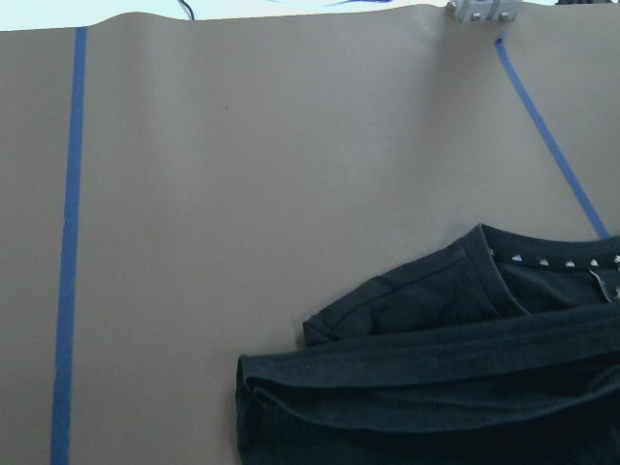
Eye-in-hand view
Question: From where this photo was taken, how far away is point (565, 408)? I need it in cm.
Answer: 27.8

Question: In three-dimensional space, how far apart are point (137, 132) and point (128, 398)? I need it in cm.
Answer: 20.8

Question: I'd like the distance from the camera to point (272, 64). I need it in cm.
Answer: 41.8

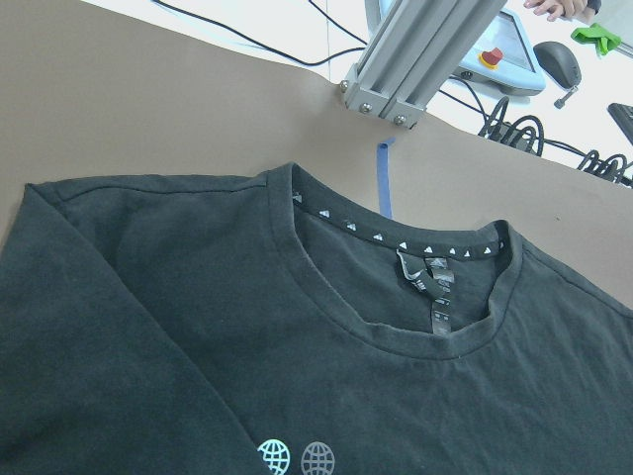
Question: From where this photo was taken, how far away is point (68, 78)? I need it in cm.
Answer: 28.8

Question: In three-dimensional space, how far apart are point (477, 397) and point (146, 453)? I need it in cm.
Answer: 19.1

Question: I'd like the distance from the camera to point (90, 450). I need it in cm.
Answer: 18.5

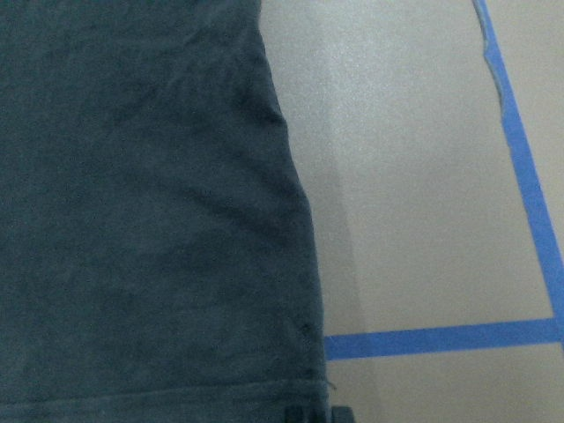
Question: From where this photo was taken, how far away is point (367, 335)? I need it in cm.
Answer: 17.3

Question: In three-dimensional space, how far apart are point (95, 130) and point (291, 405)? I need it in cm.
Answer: 16.4

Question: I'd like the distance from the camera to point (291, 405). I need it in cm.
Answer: 15.8

